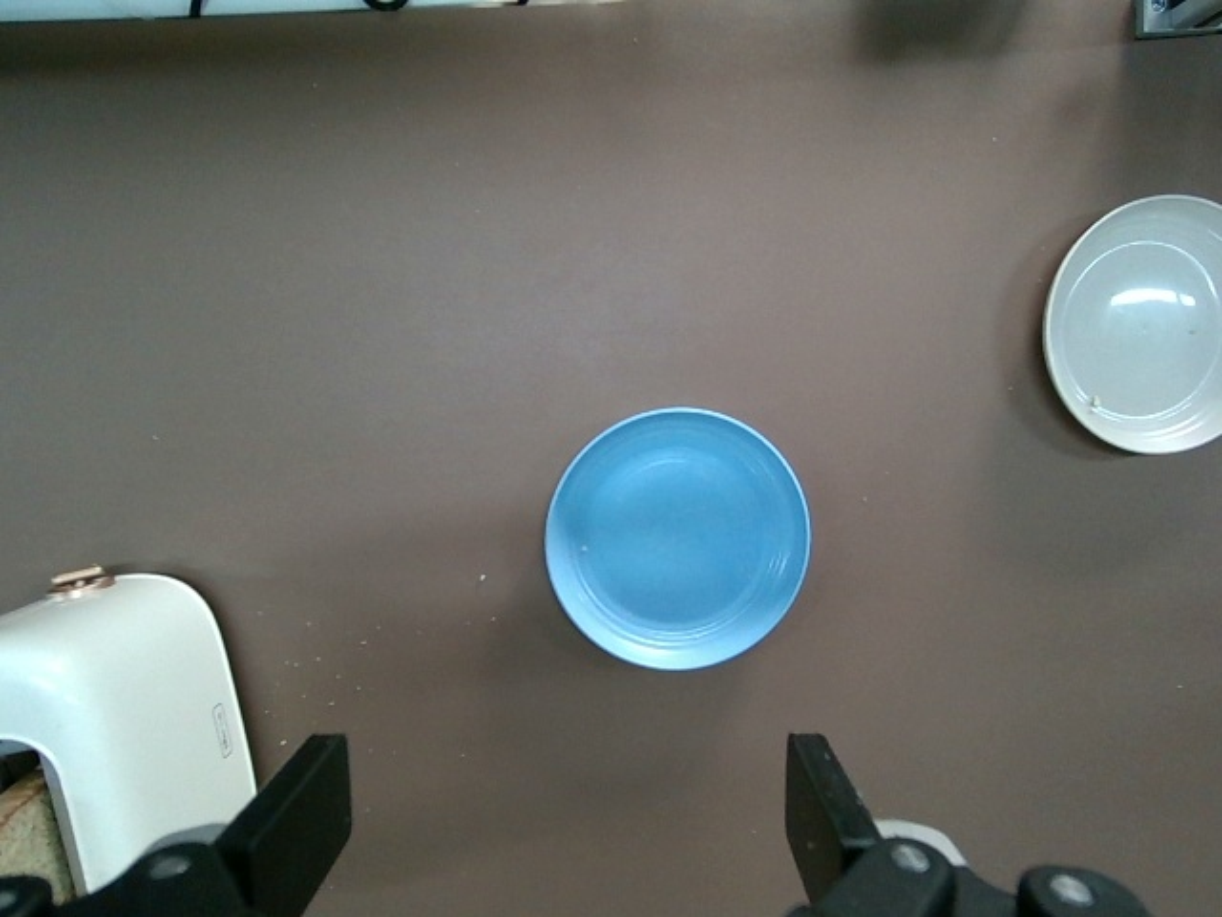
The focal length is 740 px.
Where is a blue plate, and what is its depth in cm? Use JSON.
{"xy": [680, 537], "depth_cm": 56.7}
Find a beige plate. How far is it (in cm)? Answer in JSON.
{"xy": [1140, 327], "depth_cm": 58.1}
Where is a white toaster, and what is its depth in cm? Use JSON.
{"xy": [125, 717], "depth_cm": 41.7}
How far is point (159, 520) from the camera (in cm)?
54.0
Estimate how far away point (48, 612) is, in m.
0.45
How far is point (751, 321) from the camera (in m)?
0.56
